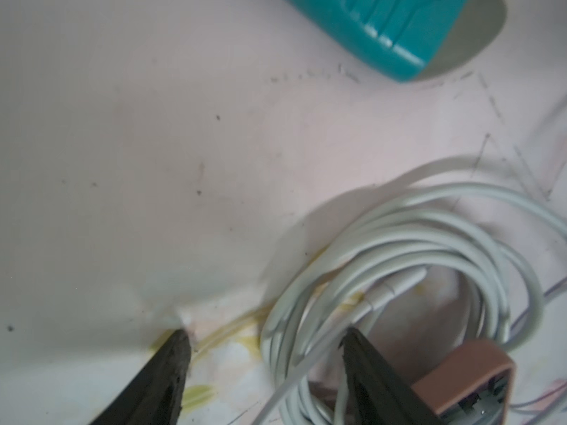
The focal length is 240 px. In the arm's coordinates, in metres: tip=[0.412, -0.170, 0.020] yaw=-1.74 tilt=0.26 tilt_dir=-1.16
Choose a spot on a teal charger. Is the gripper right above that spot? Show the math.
Teal charger: at (394, 33)
Where the gripper would land: (264, 332)
Gap right in the image: about 0.035 m
Gap up in the image: about 0.099 m
Image right, in the arm's axes = (cos(yaw), sin(yaw)) = (cos(-1.74), sin(-1.74)) = (-0.168, -0.986)
Image up, in the arm's axes = (-sin(yaw), cos(yaw)) = (0.986, -0.168)
Move = gap right * image right + gap up * image up = 0.035 * (-0.168, -0.986) + 0.099 * (0.986, -0.168) = (0.092, -0.051) m
New position = tip + move = (0.412, -0.170) + (0.092, -0.051) = (0.504, -0.221) m
Length of the move = sqrt(0.092^2 + (-0.051)^2) = 0.105 m
Lined up (within 0.02 m)? 0.105 >= 0.02, so no
